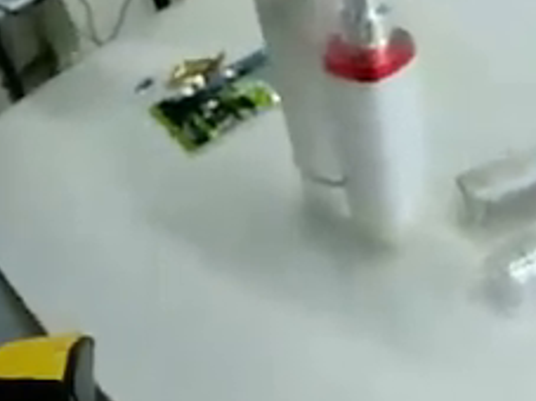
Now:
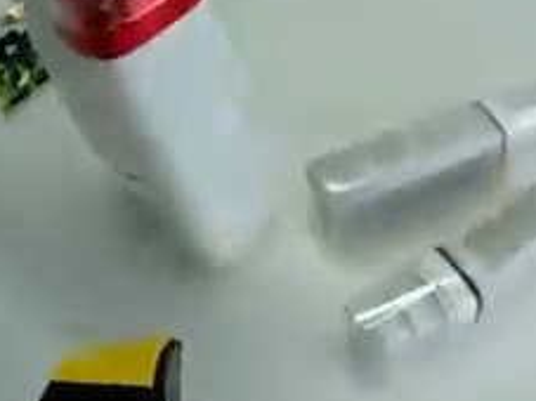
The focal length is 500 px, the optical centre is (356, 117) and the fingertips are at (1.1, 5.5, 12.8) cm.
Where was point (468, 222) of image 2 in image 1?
out of view
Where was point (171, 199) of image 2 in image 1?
[377, 194]
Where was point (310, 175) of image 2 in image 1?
[459, 183]
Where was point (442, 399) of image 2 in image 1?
out of view
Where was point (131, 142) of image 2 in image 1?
[360, 157]
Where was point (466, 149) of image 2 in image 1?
out of view
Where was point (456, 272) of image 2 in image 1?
out of view
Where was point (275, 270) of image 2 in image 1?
[430, 246]
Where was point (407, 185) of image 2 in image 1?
[521, 186]
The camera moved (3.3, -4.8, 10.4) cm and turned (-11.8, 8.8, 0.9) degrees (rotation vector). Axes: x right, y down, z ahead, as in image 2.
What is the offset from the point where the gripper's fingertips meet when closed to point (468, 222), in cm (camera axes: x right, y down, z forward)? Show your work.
In image 1: out of view, so can't triangulate
Depth by eye ≈ 21.0 cm
Right of the camera ≈ 4.9 cm
Down from the camera ≈ 4.6 cm
From the fingertips = (right, down, depth) − fingertips = (4.9, 4.6, 21.0) − (1.1, 5.5, 12.8) = (3.8, -0.9, 8.2) cm
Is that point where the fingertips would close? no
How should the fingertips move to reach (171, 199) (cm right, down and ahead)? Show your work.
In image 1: (377, 194)
Lens distortion: too large to triangulate
Depth by eye ≈ 15.8 cm
Right of the camera ≈ -6.2 cm
Down from the camera ≈ 2.7 cm
From the fingertips = (right, down, depth) − fingertips = (-6.2, 2.7, 15.8) − (1.1, 5.5, 12.8) = (-7.3, -2.8, 3.0) cm
Is that point where the fingertips would close? no
